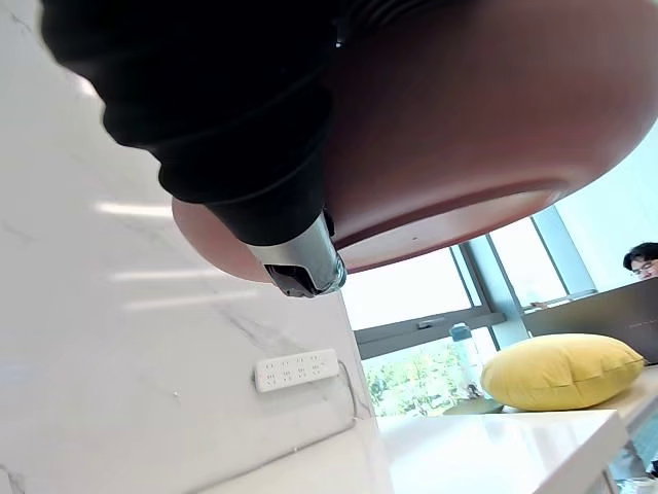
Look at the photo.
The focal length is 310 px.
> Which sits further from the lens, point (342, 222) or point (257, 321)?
Point (257, 321).
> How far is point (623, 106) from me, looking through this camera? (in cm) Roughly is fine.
About 6 cm.
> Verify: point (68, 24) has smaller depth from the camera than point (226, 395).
Yes.
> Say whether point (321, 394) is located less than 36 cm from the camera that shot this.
No.
